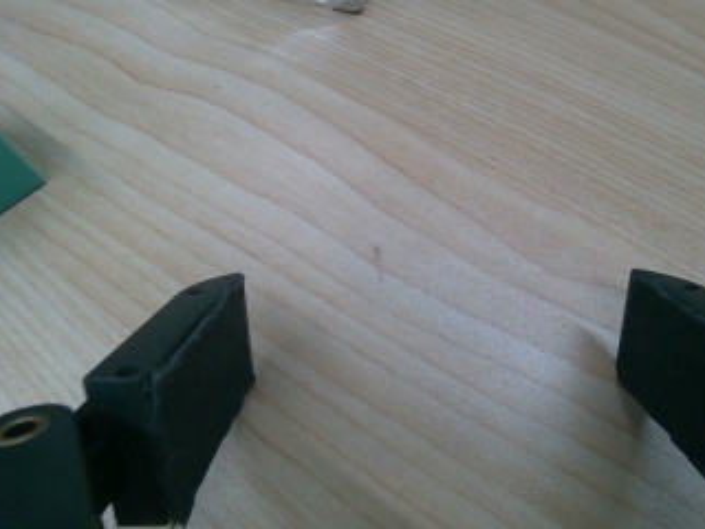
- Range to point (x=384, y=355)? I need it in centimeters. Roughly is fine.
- 10 cm.
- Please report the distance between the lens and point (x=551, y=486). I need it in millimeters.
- 88 mm.
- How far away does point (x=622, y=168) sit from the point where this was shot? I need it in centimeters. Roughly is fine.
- 12 cm.
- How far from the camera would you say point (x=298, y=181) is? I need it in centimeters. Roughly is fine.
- 13 cm.
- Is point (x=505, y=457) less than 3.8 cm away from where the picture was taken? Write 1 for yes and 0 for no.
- 0
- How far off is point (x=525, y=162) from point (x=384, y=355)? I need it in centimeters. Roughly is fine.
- 7 cm.
